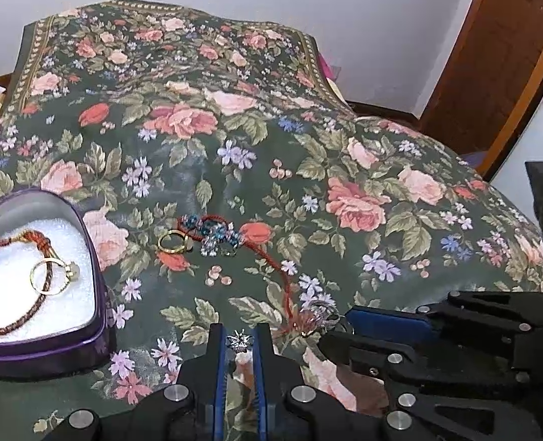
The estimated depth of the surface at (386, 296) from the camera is 8 inches.
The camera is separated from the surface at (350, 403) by 6 inches.
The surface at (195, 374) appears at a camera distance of 3 inches.
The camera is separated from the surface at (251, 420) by 5 inches.
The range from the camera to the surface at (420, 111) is 84 inches.
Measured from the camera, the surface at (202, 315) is 6 inches away.
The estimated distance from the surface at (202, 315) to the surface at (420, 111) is 98 inches.
